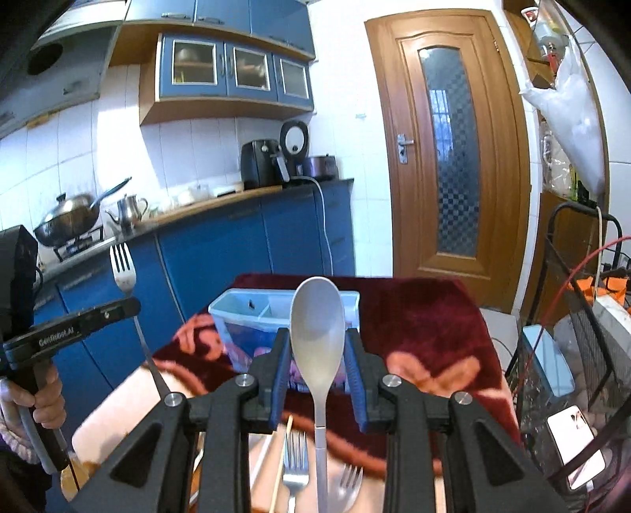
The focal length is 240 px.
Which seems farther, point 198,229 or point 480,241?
point 480,241

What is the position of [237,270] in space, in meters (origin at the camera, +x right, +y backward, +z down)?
(-0.316, -0.933, -0.012)

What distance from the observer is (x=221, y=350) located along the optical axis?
0.395 meters

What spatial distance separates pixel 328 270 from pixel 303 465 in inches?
51.67

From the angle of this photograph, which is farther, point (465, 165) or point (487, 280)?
point (487, 280)

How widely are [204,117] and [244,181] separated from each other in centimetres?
49.5

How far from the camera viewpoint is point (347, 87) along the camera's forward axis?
1.216 metres

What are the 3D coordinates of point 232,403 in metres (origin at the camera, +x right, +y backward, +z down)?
(-0.027, -0.066, 0.041)

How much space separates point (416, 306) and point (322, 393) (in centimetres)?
35.5

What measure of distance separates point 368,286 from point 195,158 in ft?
3.979

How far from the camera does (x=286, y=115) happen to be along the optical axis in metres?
1.423

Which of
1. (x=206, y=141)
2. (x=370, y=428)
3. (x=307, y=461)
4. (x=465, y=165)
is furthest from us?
(x=206, y=141)

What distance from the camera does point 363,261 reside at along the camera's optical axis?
1.717 metres

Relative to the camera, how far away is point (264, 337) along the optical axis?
0.820 feet

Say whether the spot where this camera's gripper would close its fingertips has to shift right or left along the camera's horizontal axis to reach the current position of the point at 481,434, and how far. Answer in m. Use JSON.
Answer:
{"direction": "right", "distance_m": 0.049}

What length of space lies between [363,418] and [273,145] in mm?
1363

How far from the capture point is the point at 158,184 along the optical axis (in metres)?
0.997

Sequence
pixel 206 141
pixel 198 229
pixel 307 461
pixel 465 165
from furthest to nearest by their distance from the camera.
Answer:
1. pixel 206 141
2. pixel 465 165
3. pixel 198 229
4. pixel 307 461

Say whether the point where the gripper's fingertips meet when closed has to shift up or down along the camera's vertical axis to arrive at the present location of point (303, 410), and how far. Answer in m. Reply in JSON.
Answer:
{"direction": "down", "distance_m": 0.126}

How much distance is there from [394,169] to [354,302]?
1273 mm

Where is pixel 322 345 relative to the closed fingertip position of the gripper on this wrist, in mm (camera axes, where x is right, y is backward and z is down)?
(3, -4, 4)

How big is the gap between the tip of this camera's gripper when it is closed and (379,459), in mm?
169

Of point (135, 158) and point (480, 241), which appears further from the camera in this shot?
point (480, 241)

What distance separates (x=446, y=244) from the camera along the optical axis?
1.300 metres

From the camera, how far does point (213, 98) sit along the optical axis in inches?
33.36

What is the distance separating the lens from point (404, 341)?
0.343 metres

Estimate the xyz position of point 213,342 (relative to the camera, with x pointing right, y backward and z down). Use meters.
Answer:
(-0.189, -0.405, 0.126)
